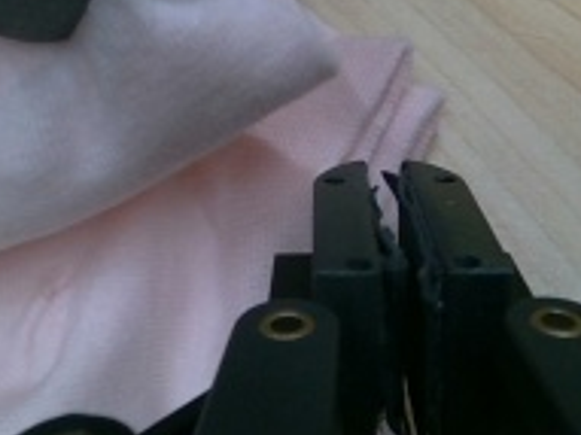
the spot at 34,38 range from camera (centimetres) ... 7
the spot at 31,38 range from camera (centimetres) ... 7
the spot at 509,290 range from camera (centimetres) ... 6
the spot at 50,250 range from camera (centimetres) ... 11
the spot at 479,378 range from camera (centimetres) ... 7
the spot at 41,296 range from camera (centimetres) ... 11
